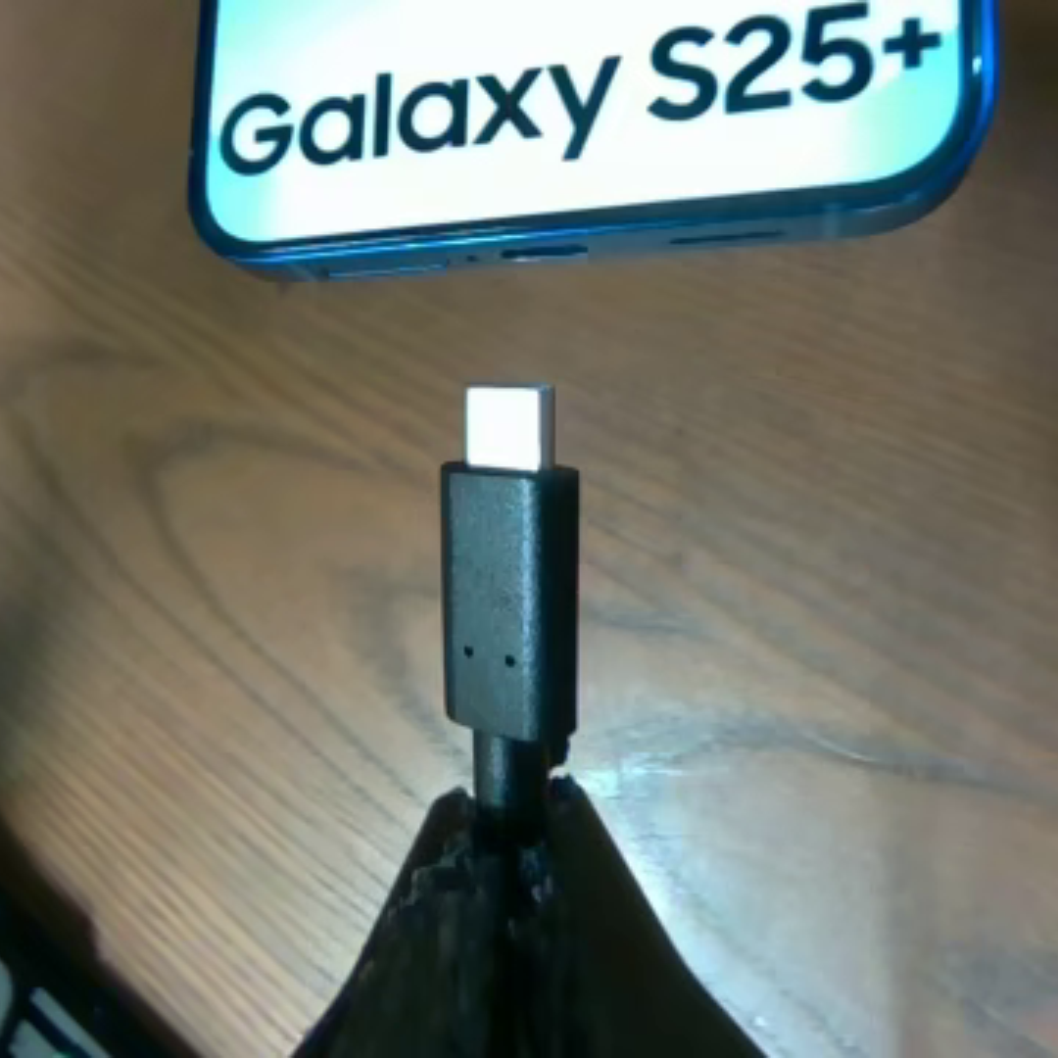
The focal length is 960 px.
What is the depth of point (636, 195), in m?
0.08
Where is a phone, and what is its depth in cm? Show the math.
Location: (439, 133)
Edges: (195, 139), (980, 139)
Size in pixels = 980 − 195 = 785 px
Actual size ≈ 7.3 cm
Distance from the camera = focal length × actual size ÷ size in pixels = 960 × 7.3 ÷ 785 = 8.9 cm
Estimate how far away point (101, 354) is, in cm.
36.9
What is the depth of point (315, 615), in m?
0.31
